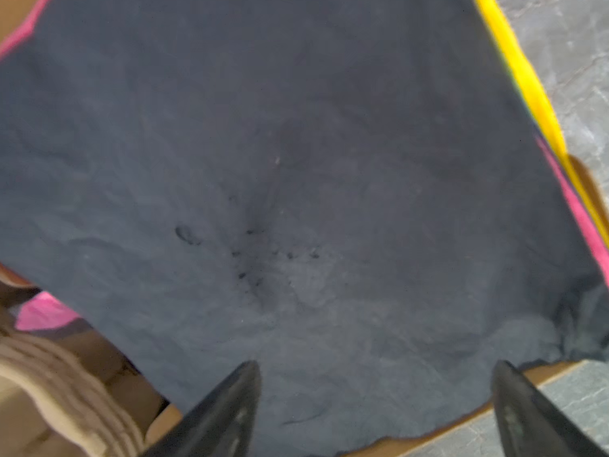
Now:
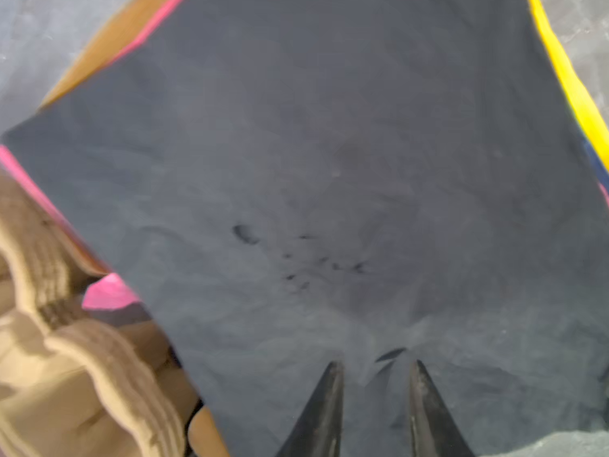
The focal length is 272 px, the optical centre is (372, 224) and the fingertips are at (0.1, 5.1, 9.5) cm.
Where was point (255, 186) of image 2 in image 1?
[190, 183]
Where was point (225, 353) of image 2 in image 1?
[186, 359]
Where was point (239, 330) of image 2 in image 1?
[197, 335]
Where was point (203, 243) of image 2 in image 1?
[143, 250]
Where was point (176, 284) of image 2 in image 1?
[119, 296]
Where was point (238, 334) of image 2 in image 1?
[197, 339]
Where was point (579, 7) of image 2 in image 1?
out of view
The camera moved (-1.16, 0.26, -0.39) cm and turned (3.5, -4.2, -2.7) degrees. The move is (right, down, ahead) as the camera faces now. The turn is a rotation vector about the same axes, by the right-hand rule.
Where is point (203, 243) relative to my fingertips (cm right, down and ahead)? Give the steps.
In image 1: (143, 250)
Lens distortion: small
Corrected for the turn = (143, 250) rotated by (-3.5, 4.2, 2.7) degrees = (173, 255)
Disparity in x = 173 − 203 = -30 px
Pixels from centre = 173 − 372 = -199 px
Depth = (focal length × move right − pixels from centre × move ahead) ÷ disparity = (272 × (-1.16) − (-199) × (-0.39)) ÷ (-30) = (-315.52 − 77.61) ÷ (-30) = -393.13 ÷ (-30) = 13.1 cm
Right of the camera = (x − centre x) × depth ÷ focal length = (203 − 372) × 13.1 ÷ 272 = -8.1 cm
Down from the camera = (y − centre y) × depth ÷ focal length = (243 − 224) × 13.1 ÷ 272 = 0.9 cm
Offset = (right, down, depth) − fingertips = (-8.1, 0.9, 13.1) − (0.1, 5.1, 9.5) = (-8.2, -4.2, 3.6) cm
Between the fingers? no
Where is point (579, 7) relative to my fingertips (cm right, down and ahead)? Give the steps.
In image 1: out of view, so can't triangulate
Estimated depth ≈ 12.4 cm
Right of the camera ≈ 9.5 cm
Down from the camera ≈ -9.2 cm
Offset = (right, down, depth) − fingertips = (9.5, -9.2, 12.4) − (0.1, 5.1, 9.5) = (9.4, -14.3, 2.9) cm
Between the fingers? no
